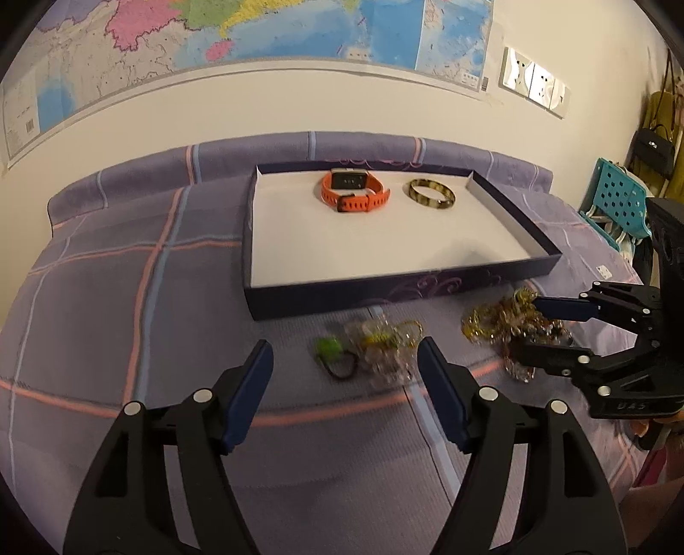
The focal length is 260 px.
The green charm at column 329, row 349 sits 14.5 cm from the camera.
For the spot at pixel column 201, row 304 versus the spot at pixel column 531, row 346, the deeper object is the spot at pixel column 201, row 304.
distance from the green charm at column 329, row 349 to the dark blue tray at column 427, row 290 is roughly 8.4 cm
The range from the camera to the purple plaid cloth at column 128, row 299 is 15.4 cm.
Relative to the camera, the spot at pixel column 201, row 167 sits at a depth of 29.8 cm.
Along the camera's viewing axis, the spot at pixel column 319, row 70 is 27.4 cm out.
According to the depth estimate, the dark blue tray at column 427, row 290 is 18.2 cm from the camera.
